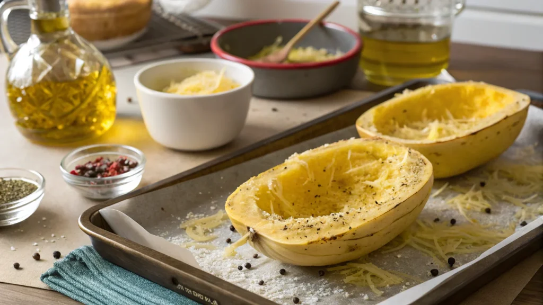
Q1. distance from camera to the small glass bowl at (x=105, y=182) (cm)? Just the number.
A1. 83.8

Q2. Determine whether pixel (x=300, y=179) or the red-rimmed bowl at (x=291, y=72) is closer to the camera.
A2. pixel (x=300, y=179)

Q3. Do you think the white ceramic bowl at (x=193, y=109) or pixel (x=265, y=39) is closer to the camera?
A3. white ceramic bowl at (x=193, y=109)

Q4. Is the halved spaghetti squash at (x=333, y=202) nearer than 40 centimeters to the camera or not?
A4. no

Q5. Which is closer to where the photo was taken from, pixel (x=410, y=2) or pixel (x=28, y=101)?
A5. pixel (x=28, y=101)

